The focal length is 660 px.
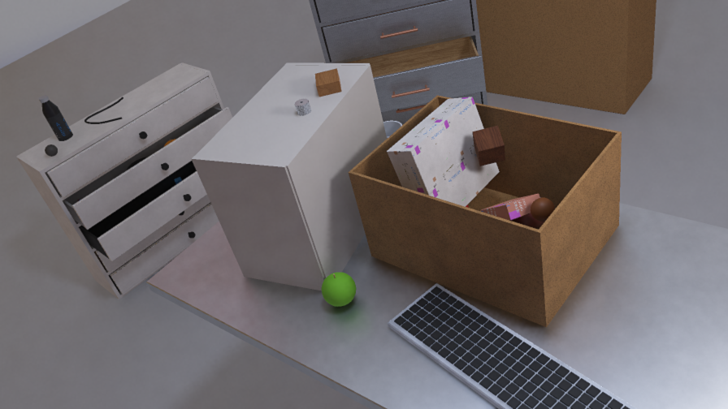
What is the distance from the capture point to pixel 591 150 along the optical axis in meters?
1.242

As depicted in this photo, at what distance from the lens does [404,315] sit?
1225 millimetres

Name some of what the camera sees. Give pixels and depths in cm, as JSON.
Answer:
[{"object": "gear", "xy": [302, 107], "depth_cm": 127.4}, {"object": "block", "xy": [488, 145], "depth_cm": 126.5}, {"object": "box", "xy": [444, 154], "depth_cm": 127.1}]

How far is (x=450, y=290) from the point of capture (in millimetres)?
1273

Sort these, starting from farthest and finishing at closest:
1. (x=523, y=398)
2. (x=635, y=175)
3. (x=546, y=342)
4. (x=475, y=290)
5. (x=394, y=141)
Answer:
(x=635, y=175), (x=394, y=141), (x=475, y=290), (x=546, y=342), (x=523, y=398)

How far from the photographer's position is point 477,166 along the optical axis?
1342mm

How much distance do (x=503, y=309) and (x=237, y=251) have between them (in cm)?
55.2

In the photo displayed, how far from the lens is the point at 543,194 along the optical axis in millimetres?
1387

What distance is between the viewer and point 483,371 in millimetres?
1091

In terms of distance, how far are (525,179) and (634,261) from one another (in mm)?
280

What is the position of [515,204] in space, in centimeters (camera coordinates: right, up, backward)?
(27.3, -0.1, -119.6)

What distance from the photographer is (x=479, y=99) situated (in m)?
2.708

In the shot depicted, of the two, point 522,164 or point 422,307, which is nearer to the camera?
point 422,307

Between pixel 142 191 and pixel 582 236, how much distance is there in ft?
5.564

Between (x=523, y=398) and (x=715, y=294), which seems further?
(x=715, y=294)

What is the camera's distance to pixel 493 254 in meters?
1.129

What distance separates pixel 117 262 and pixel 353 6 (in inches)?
50.74

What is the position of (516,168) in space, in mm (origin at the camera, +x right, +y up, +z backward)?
(319, 76, -1394)
